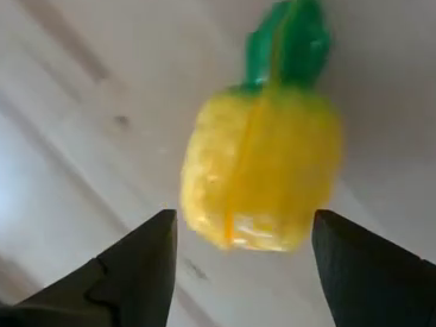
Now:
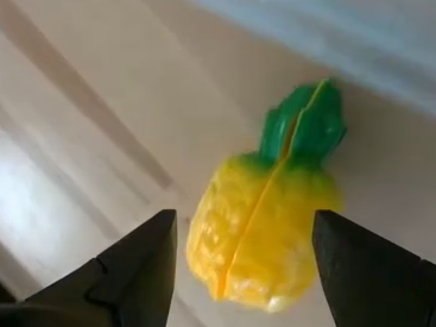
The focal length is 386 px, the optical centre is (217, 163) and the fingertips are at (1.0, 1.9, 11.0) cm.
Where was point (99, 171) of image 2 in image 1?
[18, 59]
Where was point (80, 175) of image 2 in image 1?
out of view
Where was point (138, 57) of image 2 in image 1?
out of view
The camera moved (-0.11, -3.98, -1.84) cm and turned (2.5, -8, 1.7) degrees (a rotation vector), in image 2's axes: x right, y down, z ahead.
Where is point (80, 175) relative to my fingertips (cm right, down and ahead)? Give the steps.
In image 1: out of view, so can't triangulate
Depth by eye ≈ 18.6 cm
Right of the camera = (x - centre x) * depth / focal length = (80 - 217) * 18.6 / 386 = -6.6 cm
Down from the camera = (y - centre y) * depth / focal length = (175 - 163) * 18.6 / 386 = 0.6 cm
From the fingertips = (right, down, depth) - fingertips = (-6.6, 0.6, 18.6) - (1.0, 1.9, 11.0) = (-7.6, -1.3, 7.6) cm
Between the fingers? no
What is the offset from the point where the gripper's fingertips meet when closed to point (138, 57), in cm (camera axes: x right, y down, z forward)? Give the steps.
In image 1: out of view, so can't triangulate
Depth by eye ≈ 15.5 cm
Right of the camera = (x - centre x) * depth / focal length = (138 - 217) * 15.5 / 386 = -3.2 cm
Down from the camera = (y - centre y) * depth / focal length = (57 - 163) * 15.5 / 386 = -4.3 cm
From the fingertips = (right, down, depth) - fingertips = (-3.2, -4.3, 15.5) - (1.0, 1.9, 11.0) = (-4.2, -6.2, 4.5) cm
Between the fingers? no
